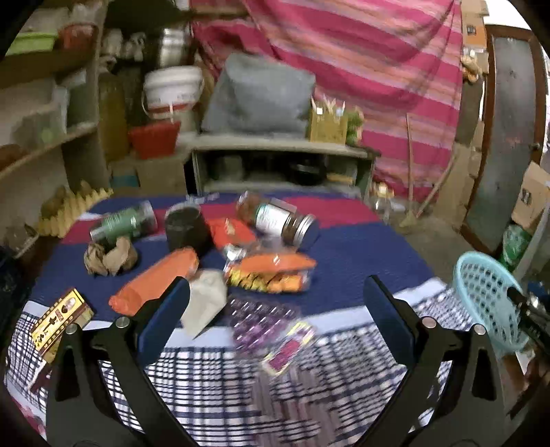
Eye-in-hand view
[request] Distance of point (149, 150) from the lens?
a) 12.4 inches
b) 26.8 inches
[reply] b)
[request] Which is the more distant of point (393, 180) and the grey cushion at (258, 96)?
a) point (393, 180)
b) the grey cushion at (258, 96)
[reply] a)
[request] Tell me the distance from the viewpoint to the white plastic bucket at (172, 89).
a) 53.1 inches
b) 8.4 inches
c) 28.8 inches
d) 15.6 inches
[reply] c)
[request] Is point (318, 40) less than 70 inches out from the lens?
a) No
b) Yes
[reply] b)
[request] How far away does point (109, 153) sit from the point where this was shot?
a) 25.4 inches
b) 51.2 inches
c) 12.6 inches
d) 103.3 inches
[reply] a)
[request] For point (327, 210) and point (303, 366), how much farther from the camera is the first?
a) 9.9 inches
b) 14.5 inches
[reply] a)
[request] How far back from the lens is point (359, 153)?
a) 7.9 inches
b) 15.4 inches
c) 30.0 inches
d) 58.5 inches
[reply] c)
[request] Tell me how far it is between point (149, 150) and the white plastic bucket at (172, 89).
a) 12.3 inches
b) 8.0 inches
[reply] a)
